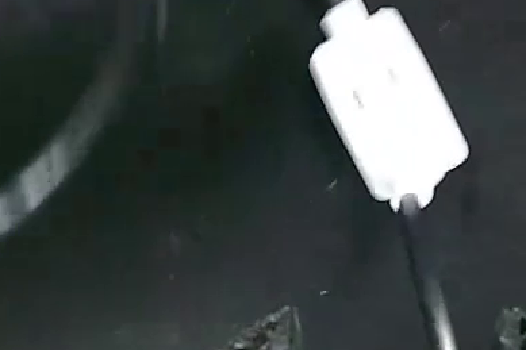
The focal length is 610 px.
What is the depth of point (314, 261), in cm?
20.6
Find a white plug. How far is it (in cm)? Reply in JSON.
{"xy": [387, 106], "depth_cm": 17.7}
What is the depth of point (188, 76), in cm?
18.8
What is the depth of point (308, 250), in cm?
20.5
